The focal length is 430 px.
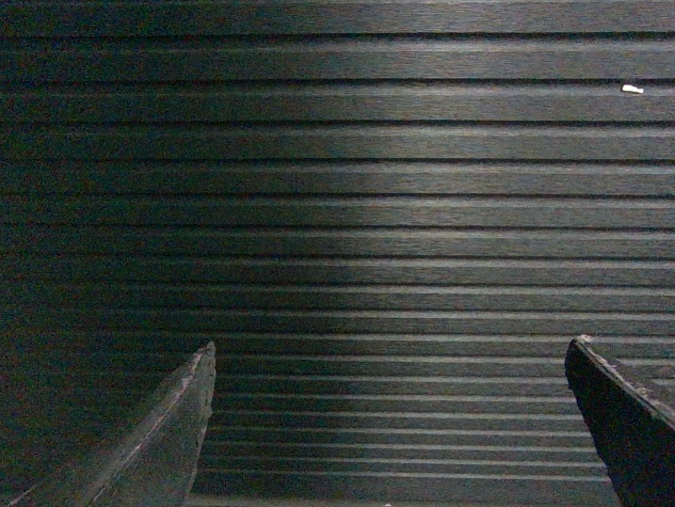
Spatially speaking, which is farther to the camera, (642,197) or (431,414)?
(431,414)

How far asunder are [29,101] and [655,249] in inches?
15.91

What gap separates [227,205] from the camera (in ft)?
0.950

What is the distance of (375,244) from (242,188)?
0.097 m

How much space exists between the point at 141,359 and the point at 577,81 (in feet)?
1.181

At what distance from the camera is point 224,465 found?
41.7cm

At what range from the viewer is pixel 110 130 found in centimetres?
26.2

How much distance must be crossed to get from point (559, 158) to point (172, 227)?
0.258 m

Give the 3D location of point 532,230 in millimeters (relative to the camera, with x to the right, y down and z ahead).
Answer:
(131, -16, 285)

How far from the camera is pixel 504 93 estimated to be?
0.810 feet

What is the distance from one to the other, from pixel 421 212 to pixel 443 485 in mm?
297

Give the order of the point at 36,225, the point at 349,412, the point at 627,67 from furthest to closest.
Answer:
the point at 349,412 > the point at 36,225 > the point at 627,67

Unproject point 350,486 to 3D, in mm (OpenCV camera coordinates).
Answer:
(13, 233, 424)

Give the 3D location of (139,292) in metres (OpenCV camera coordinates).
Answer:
(-0.149, 0.030, 0.327)

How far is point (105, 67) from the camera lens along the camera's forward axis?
24.7cm

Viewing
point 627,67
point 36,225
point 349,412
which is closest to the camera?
point 627,67

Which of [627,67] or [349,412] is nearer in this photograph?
[627,67]

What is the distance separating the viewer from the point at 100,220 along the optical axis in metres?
0.298

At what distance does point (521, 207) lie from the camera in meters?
0.279

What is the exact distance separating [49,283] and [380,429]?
292 millimetres

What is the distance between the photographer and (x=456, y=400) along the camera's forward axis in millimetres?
361

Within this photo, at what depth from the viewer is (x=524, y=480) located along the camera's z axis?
412 millimetres
